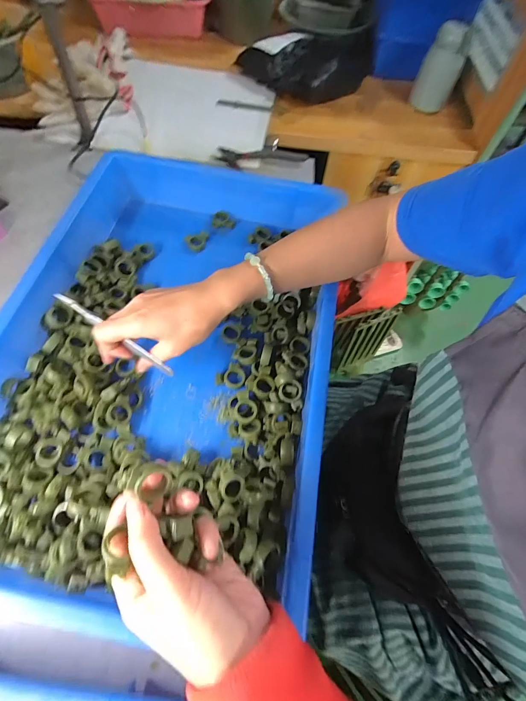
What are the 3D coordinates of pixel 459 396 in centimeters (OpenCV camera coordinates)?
(17.1, 4.0, 29.5)

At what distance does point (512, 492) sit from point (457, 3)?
95.7 centimetres

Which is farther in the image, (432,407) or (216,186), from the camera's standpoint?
(216,186)

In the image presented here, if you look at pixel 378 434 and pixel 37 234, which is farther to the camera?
pixel 37 234

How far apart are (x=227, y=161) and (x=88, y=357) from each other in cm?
48.3

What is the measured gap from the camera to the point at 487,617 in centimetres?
28.5

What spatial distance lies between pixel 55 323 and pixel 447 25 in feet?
2.989

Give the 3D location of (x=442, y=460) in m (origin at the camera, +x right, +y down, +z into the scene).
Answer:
(0.182, 0.112, 0.345)

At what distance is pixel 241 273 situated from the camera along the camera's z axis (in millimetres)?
342

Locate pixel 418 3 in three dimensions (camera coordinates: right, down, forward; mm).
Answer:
(324, -722, 706)

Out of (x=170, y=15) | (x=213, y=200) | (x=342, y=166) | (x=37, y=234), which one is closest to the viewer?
(x=213, y=200)

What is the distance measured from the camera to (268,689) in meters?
0.189

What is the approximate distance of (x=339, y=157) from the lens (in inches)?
29.06

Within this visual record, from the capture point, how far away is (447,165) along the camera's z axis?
74.1cm

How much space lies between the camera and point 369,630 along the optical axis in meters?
0.413

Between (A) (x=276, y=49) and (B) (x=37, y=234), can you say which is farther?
(A) (x=276, y=49)

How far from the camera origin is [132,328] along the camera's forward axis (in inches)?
13.17

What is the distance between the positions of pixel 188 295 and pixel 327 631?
445 millimetres

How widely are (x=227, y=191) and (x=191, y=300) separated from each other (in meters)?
0.275

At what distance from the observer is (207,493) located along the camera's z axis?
1.115ft

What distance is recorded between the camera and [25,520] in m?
0.310

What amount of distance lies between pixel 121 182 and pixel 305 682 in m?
0.619

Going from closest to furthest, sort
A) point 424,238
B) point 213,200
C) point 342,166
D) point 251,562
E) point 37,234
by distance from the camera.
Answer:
point 251,562 → point 424,238 → point 213,200 → point 37,234 → point 342,166
